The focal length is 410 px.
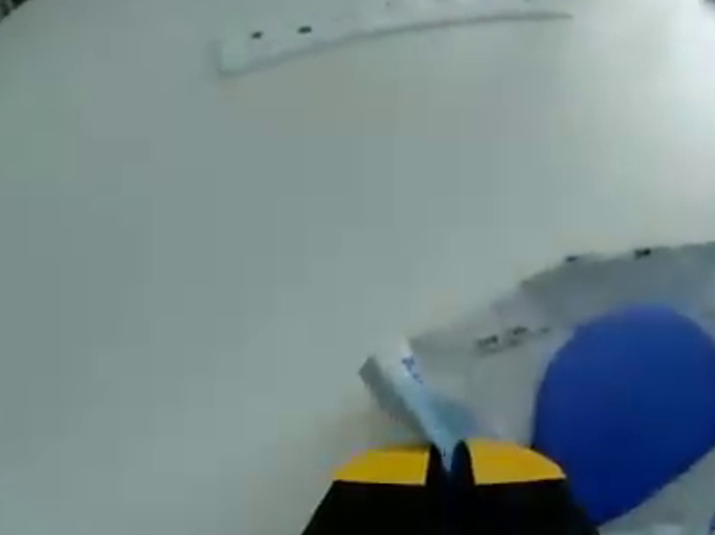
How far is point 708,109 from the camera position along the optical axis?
8.64 inches

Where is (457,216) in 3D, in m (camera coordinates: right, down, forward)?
(0.043, -0.022, 0.171)

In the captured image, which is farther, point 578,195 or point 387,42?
point 387,42

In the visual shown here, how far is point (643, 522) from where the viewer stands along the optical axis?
0.330 ft

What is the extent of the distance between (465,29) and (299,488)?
0.945 feet

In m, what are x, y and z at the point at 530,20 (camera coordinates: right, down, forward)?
(0.128, -0.200, 0.258)

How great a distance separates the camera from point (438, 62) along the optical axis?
22.4cm

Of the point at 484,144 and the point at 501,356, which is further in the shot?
the point at 484,144

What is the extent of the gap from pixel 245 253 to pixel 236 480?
0.089 m

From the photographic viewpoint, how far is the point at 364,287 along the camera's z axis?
15.7 cm

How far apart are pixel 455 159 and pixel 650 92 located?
186mm

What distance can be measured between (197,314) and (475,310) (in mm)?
110

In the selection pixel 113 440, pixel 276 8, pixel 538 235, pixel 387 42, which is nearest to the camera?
pixel 113 440

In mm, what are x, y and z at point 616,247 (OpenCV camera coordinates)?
(120, -10, 162)

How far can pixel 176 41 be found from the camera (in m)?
0.252

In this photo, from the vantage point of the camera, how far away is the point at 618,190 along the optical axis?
0.177 m

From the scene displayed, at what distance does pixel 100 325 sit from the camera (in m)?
0.153

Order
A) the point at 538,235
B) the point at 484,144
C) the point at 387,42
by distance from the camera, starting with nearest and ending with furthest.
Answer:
1. the point at 538,235
2. the point at 484,144
3. the point at 387,42

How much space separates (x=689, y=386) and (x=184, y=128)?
0.902 ft

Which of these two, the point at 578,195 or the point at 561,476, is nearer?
the point at 561,476

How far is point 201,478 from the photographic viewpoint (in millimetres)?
125

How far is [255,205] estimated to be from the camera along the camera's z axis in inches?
6.97

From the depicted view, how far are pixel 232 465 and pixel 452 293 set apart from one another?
106 mm
